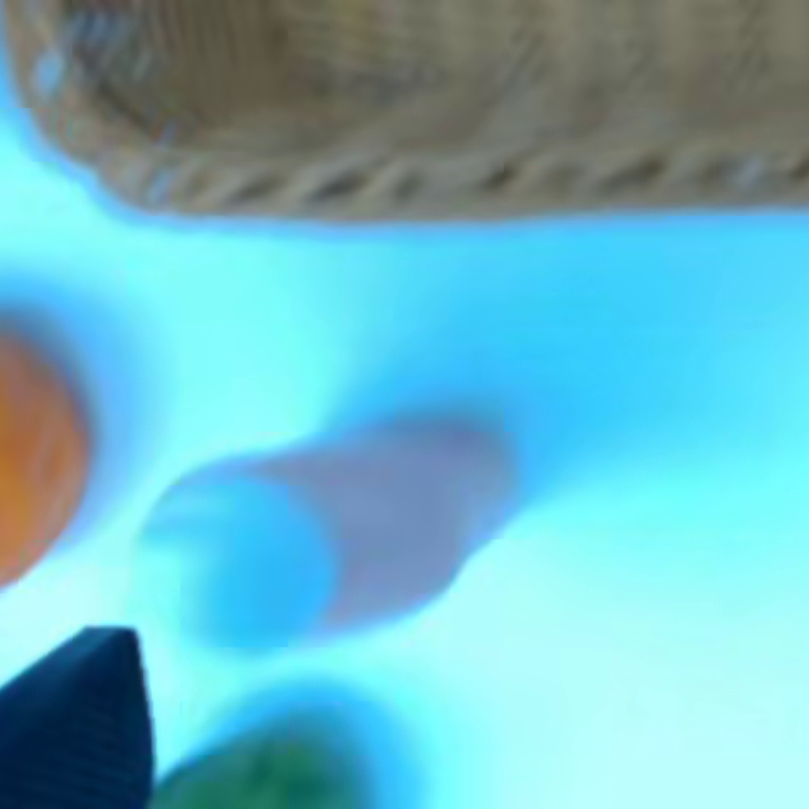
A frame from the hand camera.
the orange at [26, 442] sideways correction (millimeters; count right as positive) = -115
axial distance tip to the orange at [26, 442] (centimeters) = 12
